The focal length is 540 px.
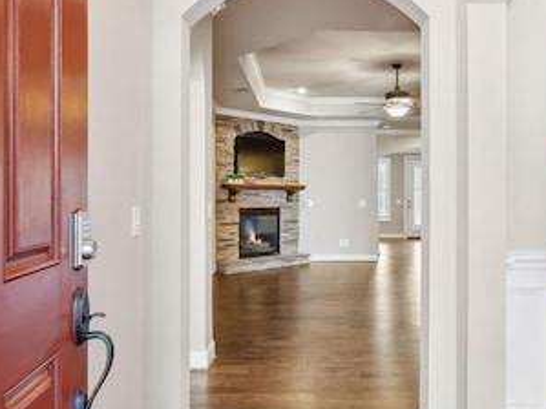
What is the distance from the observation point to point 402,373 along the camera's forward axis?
11.7ft

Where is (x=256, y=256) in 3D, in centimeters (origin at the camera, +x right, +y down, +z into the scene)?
(-24, 86, 894)

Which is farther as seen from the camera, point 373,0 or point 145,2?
point 373,0

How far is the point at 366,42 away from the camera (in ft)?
17.9

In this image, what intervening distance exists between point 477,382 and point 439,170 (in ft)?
3.16

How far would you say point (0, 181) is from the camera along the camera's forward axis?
820 mm

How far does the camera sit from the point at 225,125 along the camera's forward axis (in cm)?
840

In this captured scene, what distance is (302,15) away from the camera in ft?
12.7

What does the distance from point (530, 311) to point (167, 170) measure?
1.86 m

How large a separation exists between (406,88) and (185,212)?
578 cm

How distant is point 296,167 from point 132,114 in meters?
7.47

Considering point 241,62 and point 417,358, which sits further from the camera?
point 241,62

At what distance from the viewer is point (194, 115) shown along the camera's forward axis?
3865 millimetres

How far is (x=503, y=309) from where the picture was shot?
2.27 m

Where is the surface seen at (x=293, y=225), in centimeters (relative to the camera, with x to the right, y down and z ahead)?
(39, 38, 961)

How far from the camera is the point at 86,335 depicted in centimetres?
111

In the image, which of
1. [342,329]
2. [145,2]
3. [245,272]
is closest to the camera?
[145,2]

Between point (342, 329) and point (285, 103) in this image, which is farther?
point (285, 103)

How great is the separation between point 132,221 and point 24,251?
1394 mm

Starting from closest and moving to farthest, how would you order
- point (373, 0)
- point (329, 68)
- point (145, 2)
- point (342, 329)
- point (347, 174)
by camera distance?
1. point (145, 2)
2. point (373, 0)
3. point (342, 329)
4. point (329, 68)
5. point (347, 174)

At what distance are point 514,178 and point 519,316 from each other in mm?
670

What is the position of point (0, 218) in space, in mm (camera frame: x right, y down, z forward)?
(-396, 20, 820)

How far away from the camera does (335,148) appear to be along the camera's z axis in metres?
9.96
